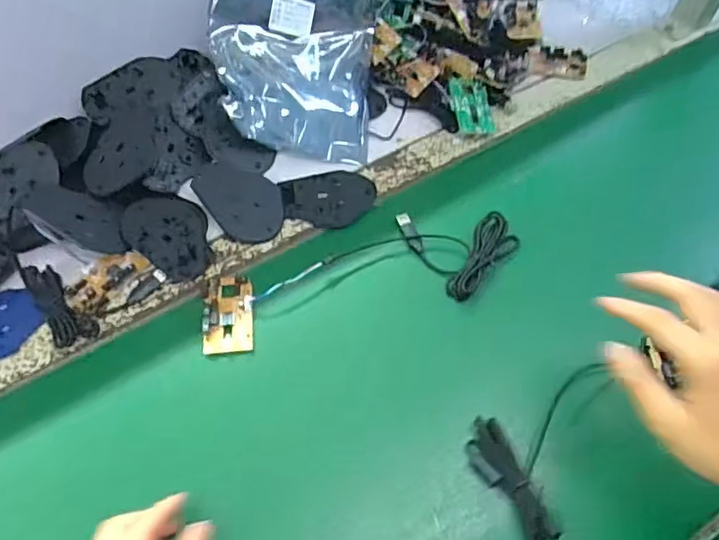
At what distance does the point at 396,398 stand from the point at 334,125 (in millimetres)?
329

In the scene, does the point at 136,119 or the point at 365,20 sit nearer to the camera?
the point at 136,119

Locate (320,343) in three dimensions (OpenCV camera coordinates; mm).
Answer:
(-36, 68, 515)

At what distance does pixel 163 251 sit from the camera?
0.56m

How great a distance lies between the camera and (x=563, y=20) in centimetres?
80.9

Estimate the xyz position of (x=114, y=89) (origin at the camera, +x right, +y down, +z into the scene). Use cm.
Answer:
(-28.5, -21.0, 64.6)

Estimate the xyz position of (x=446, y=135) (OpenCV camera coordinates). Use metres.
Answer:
(0.104, -0.161, 0.665)

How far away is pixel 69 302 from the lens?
21.01 inches

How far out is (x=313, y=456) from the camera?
1.556ft

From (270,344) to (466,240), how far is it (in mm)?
223

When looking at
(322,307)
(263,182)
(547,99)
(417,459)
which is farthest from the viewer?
(547,99)

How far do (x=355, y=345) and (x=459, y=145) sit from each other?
0.940 feet

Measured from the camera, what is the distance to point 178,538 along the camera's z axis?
1.359 feet

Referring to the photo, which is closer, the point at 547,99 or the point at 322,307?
the point at 322,307

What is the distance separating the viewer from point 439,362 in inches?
19.63

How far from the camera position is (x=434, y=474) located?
17.84 inches

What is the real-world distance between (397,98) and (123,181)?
33.8cm

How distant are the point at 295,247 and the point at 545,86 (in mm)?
396

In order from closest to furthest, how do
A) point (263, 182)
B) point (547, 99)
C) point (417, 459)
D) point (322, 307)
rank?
1. point (417, 459)
2. point (322, 307)
3. point (263, 182)
4. point (547, 99)

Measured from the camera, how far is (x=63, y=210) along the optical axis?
0.57 meters

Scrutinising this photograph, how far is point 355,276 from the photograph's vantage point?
1.799 ft

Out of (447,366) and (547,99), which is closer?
(447,366)

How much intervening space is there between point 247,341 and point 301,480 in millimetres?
133
